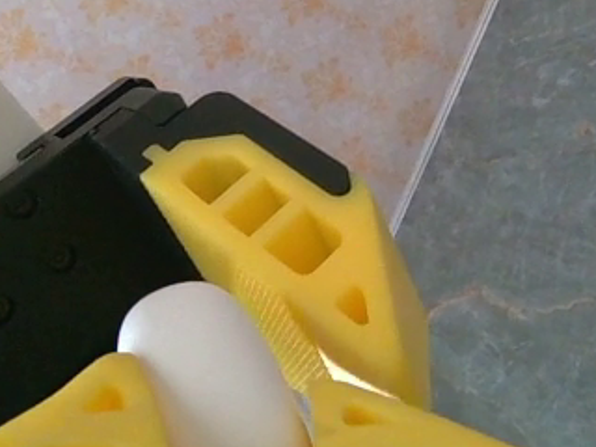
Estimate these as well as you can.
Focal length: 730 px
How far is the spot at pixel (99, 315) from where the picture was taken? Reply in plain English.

The z-distance from the camera to the spot at pixel (99, 315) is 16.0 centimetres.

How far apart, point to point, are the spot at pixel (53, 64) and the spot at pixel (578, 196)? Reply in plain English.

The Euclidean distance from the spot at pixel (53, 64) to the spot at pixel (578, 196) measures 46.6 centimetres.

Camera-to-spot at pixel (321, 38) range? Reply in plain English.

The spot at pixel (321, 38) lies at roughly 74.0 centimetres from the camera.

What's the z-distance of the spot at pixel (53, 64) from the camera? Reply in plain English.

The distance from the camera to the spot at pixel (53, 64) comes out to 65.6 centimetres.

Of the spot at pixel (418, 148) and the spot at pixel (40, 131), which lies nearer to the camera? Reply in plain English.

Looking at the spot at pixel (418, 148) and the spot at pixel (40, 131), the camera sits closer to the spot at pixel (40, 131).

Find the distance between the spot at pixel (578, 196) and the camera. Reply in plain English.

Looking through the camera, the spot at pixel (578, 196) is about 55.5 centimetres away.

